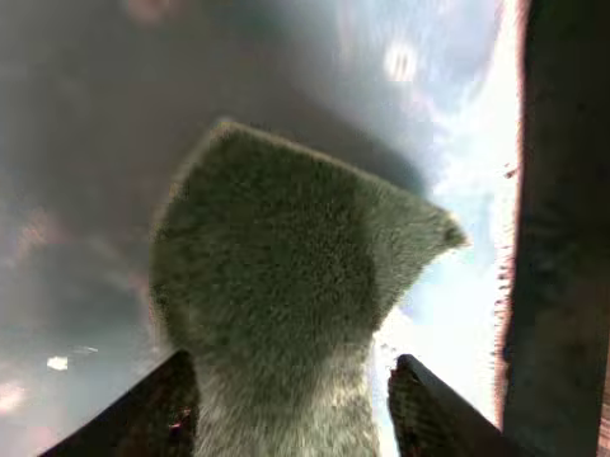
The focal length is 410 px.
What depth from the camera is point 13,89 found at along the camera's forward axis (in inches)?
3.96

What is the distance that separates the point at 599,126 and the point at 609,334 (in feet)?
0.181

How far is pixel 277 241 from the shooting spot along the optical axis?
0.119m

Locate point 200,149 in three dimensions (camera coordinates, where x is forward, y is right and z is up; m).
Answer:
(0.113, -0.029, 0.022)

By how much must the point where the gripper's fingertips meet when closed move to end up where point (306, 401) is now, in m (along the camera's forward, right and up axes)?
(0.030, 0.004, -0.019)

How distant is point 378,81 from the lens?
0.123m

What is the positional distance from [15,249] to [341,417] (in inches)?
4.11

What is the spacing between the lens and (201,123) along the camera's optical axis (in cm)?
11.2

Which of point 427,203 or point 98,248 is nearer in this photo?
point 98,248

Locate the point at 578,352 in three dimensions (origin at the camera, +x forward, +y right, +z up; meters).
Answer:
(0.115, 0.076, -0.034)

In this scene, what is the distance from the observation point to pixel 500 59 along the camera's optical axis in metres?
0.131

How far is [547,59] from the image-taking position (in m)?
0.123

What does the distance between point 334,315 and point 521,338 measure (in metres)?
0.060

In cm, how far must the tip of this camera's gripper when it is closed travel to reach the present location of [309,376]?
3.2

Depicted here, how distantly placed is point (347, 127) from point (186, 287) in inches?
2.59

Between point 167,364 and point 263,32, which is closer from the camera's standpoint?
point 167,364

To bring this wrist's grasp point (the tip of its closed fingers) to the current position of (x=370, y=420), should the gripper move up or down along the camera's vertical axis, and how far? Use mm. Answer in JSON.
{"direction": "down", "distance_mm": 28}

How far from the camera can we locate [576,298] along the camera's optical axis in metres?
0.116

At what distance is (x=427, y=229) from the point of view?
0.131 metres

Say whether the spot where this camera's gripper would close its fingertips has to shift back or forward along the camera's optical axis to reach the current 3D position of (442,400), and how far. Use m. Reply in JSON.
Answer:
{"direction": "back", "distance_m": 0.024}

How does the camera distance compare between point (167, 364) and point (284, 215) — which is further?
point (284, 215)

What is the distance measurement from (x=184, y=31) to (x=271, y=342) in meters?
0.090

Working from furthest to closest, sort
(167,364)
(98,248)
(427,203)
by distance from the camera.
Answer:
(427,203), (98,248), (167,364)

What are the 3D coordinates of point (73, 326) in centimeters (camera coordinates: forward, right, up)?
(11.0, -6.3, -2.7)

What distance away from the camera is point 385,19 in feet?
0.400

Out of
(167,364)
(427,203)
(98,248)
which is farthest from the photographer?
(427,203)

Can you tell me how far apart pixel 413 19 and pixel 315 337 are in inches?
3.93
